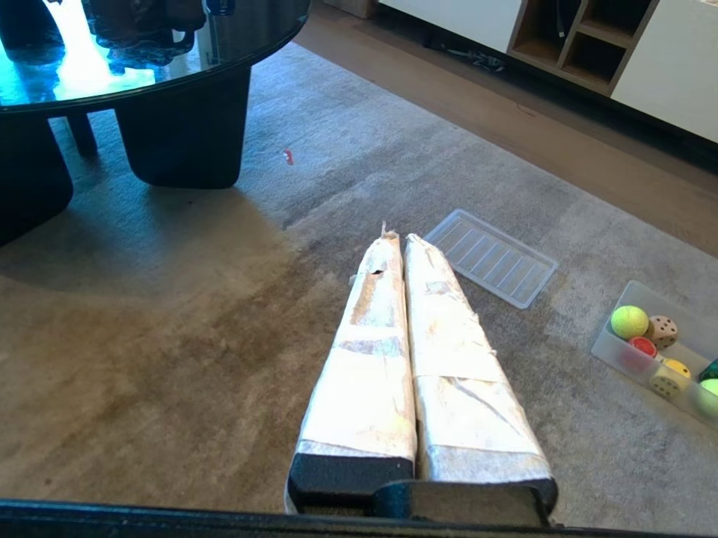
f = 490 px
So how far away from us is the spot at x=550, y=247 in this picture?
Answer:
1136 mm
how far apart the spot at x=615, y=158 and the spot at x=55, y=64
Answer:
1458 mm
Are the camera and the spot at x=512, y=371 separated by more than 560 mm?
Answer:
Yes
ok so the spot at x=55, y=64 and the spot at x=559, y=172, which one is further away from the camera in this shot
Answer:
The spot at x=559, y=172
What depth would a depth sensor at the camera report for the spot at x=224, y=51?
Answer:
703 mm
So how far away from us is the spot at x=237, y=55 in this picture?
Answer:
695 mm
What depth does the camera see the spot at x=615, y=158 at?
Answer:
1477 mm
